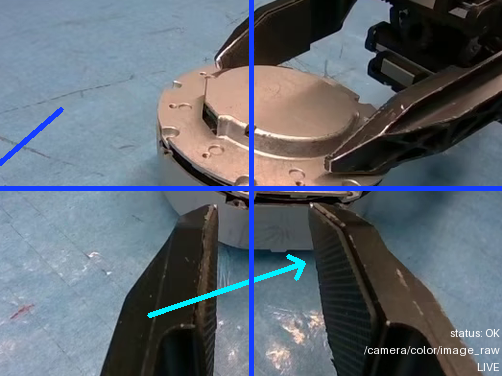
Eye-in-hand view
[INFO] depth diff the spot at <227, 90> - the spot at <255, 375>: 25 millimeters
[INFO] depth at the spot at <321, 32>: 177 millimeters
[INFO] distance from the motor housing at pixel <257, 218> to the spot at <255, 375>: 49 millimeters
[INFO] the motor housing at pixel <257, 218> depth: 127 millimeters
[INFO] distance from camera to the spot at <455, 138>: 133 millimeters
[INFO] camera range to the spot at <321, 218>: 92 millimeters
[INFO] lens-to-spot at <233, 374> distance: 118 millimeters
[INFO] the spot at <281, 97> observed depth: 146 millimeters
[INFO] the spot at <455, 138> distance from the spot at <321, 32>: 81 millimeters
